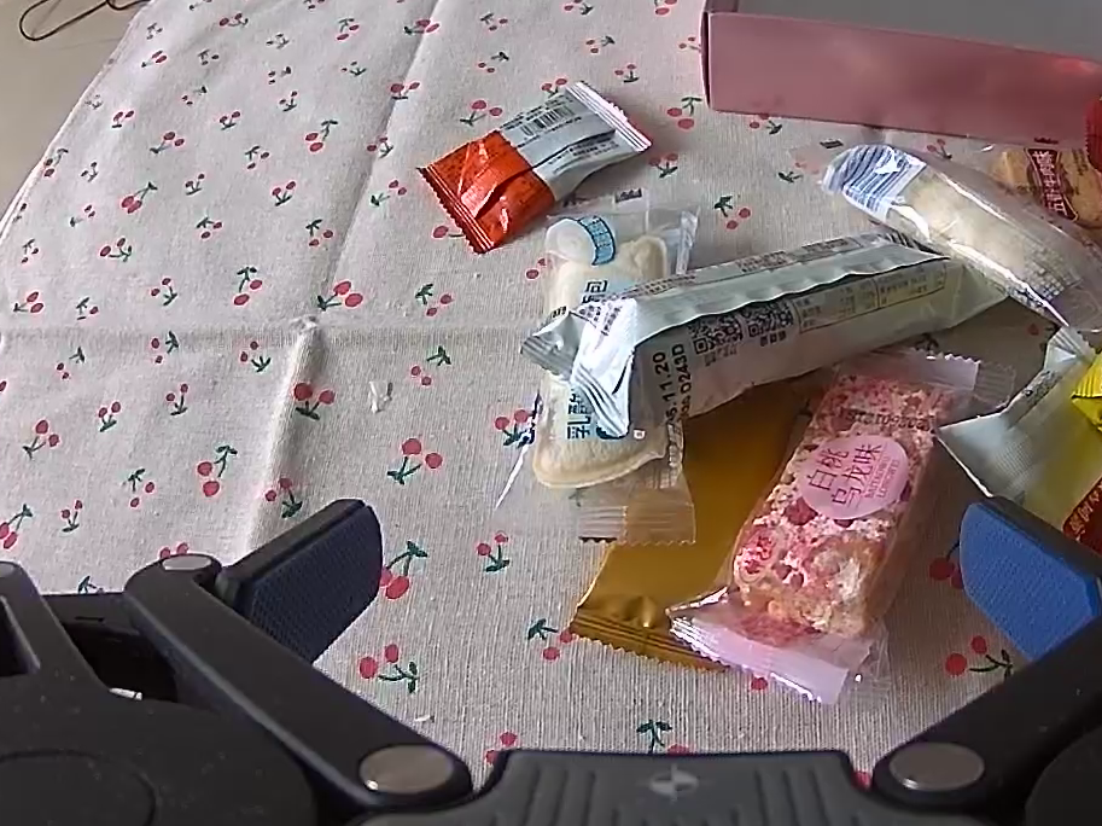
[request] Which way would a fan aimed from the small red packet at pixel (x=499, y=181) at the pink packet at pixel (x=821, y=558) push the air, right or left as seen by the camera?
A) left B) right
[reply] B) right
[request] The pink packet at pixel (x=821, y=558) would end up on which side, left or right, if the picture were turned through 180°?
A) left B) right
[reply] A) left
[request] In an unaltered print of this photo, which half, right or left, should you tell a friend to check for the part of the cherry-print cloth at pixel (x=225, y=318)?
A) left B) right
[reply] A) left
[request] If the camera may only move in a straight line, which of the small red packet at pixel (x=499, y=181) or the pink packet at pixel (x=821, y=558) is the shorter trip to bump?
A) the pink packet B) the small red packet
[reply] A) the pink packet
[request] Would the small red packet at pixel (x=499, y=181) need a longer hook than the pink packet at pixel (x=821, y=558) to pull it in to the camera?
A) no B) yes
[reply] B) yes
